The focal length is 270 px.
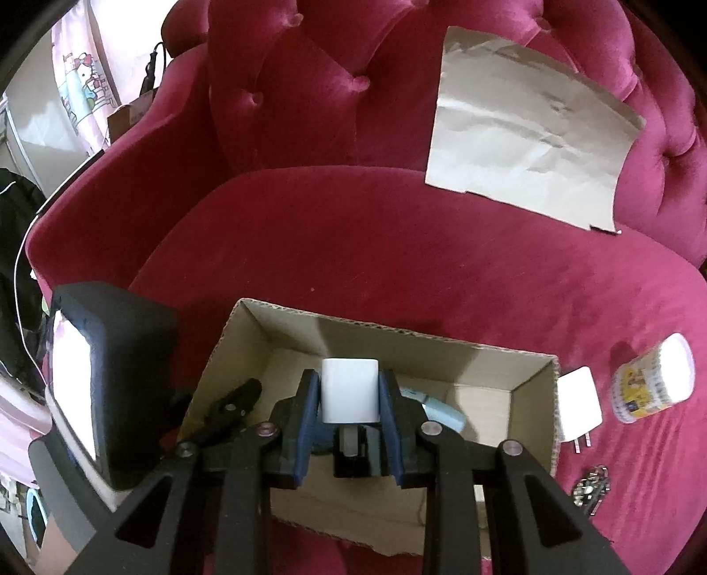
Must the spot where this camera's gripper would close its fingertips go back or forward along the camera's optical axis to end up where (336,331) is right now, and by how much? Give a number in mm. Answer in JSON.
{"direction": "forward", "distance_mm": 39}

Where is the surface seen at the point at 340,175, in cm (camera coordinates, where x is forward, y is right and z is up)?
(36.1, -1.1, 19.2)

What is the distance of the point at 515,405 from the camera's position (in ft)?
0.527

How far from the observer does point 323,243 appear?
0.284 metres

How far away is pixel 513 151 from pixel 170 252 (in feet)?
1.630

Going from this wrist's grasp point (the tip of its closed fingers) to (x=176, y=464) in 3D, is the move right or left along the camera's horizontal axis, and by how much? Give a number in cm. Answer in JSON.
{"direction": "left", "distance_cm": 5.0}

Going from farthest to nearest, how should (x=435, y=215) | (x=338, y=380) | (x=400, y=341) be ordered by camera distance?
(x=435, y=215) > (x=400, y=341) > (x=338, y=380)

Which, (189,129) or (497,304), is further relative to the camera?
(189,129)

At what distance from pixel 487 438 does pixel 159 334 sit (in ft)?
0.659

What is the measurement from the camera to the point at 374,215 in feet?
0.976

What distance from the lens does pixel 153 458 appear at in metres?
0.063

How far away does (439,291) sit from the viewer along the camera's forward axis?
232 mm

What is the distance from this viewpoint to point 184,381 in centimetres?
21.6

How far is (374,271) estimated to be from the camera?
25.4 centimetres

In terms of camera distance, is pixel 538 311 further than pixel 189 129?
No

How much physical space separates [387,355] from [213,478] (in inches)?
5.22

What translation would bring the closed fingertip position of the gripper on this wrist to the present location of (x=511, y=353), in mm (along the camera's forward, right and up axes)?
(1, 89, 11)

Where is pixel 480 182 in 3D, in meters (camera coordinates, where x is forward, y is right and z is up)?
(0.291, 0.170, 0.161)

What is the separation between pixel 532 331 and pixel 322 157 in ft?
1.261

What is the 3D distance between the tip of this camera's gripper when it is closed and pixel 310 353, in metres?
0.090

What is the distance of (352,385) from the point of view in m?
0.113

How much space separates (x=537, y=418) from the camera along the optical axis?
125 mm

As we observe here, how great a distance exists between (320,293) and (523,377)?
184 millimetres

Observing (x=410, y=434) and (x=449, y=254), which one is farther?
(x=449, y=254)

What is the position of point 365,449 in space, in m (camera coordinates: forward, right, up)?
(0.142, 0.010, -0.082)

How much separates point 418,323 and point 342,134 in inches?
12.31

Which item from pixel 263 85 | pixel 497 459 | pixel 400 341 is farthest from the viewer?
pixel 263 85
